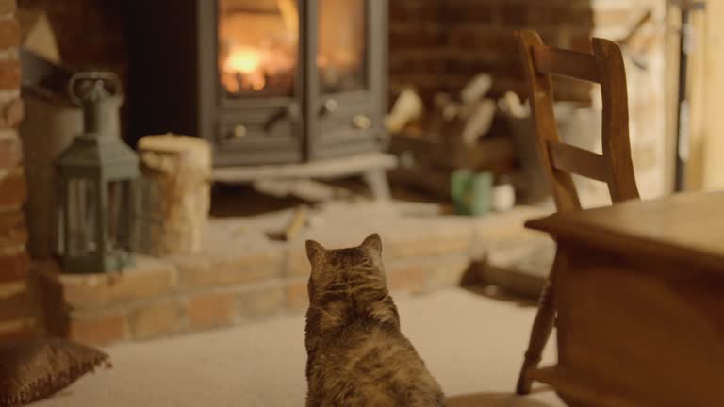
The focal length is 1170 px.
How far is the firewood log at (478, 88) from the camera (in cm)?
411.3
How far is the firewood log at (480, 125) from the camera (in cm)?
394.7
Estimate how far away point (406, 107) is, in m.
4.262
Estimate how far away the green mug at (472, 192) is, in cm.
374.8
